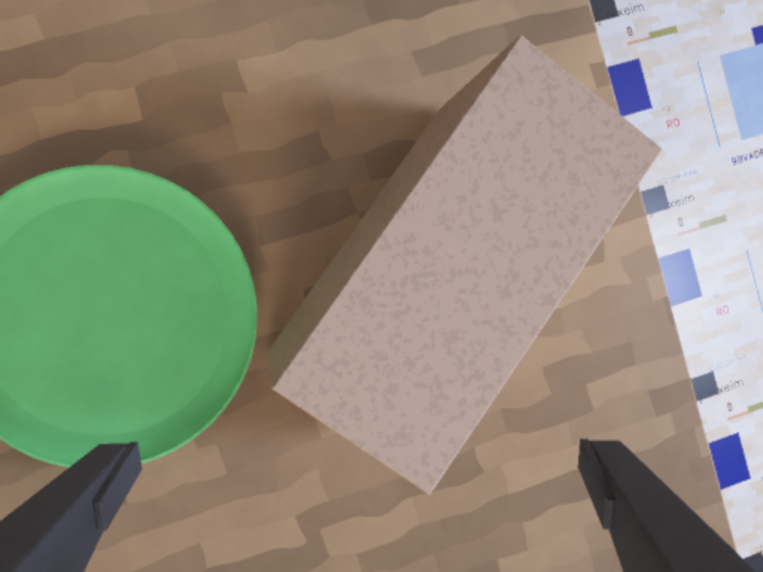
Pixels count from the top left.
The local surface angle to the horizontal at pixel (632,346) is 0°.
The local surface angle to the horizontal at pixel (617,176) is 0°.
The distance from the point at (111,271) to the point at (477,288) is 26cm.
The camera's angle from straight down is 9°.
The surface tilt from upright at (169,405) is 90°.
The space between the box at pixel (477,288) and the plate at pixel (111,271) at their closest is 1cm.
